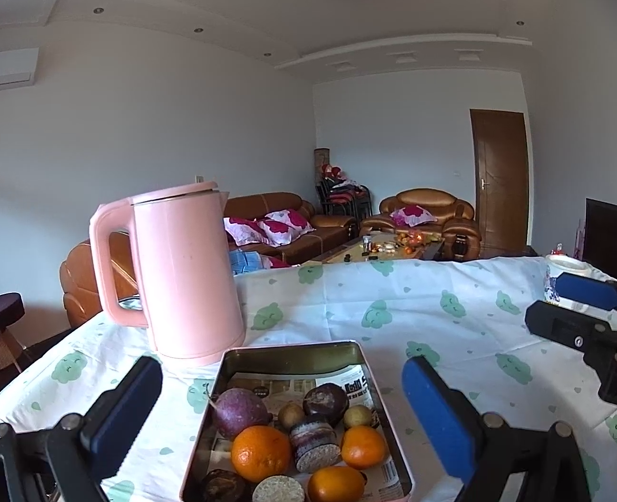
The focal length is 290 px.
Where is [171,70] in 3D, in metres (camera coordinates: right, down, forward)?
(-1.349, -1.909, 2.343)

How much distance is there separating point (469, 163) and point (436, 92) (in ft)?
3.86

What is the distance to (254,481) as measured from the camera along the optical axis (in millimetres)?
159

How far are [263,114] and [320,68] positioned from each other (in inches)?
50.48

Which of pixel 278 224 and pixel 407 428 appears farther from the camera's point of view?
pixel 278 224

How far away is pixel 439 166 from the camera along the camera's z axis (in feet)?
12.86

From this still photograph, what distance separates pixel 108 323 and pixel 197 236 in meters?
0.24

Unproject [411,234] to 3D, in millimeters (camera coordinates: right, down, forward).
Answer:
(862, -147, 2336)

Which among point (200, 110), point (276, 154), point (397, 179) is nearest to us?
point (200, 110)

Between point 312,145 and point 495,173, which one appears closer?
point 495,173

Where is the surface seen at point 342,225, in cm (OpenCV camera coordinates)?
(42.9, -32.5, 362.2)

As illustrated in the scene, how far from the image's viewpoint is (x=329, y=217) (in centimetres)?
377.6

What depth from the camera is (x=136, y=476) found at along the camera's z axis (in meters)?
0.16

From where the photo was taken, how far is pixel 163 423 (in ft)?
0.75

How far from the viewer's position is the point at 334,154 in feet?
15.39

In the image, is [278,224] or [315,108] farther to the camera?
[315,108]

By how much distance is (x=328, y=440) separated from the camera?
0.18 metres

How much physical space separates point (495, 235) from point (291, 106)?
3.63 metres

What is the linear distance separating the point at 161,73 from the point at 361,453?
3223mm

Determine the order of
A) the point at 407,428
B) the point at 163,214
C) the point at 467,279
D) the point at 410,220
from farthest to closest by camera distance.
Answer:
the point at 410,220
the point at 467,279
the point at 163,214
the point at 407,428

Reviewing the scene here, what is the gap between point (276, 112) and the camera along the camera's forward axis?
3842 mm

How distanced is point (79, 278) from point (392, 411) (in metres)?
1.76

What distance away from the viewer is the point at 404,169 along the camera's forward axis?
418.9cm
